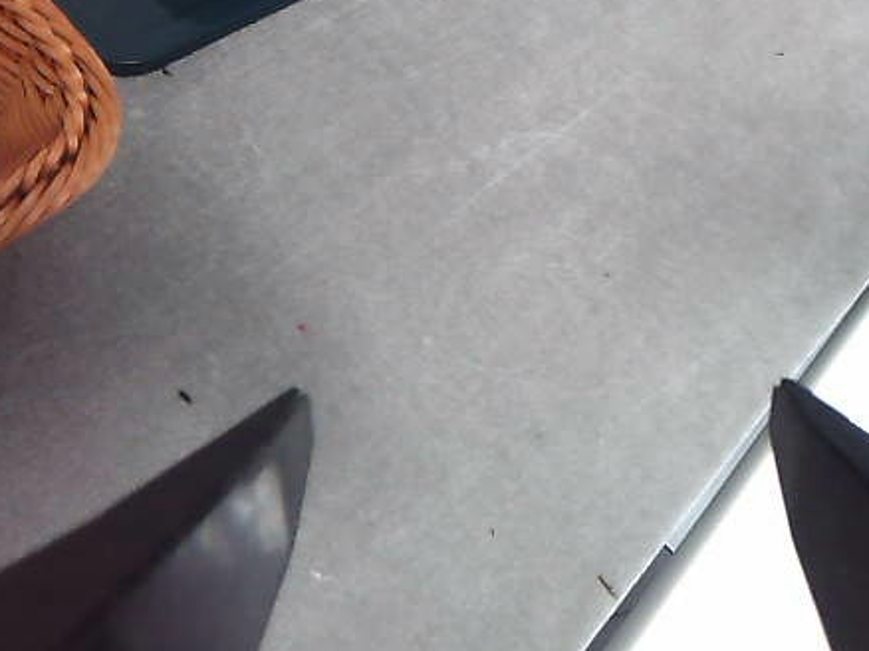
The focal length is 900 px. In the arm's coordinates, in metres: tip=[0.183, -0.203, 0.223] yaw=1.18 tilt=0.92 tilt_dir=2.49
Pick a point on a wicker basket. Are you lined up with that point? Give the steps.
Wicker basket: at (6, 104)
Where the gripper would land, going straight down: (349, 587)
Gap right in the image: about -0.124 m
Gap up in the image: about 0.127 m
Image right, in the arm's axes = (cos(yaw), sin(yaw)) = (cos(1.18), sin(1.18)) = (0.381, 0.925)
Image up, in the arm's axes = (-sin(yaw), cos(yaw)) = (-0.925, 0.381)
Move = gap right * image right + gap up * image up = -0.124 * (0.381, 0.925) + 0.127 * (-0.925, 0.381) = (-0.165, -0.066) m
Goal = tip + move = (0.183, -0.203) + (-0.165, -0.066) = (0.018, -0.269) m
Distance to move = sqrt((-0.165)^2 + (-0.066)^2) = 0.178 m
Lined up (within 0.02 m)? 0.178 >= 0.02, so no
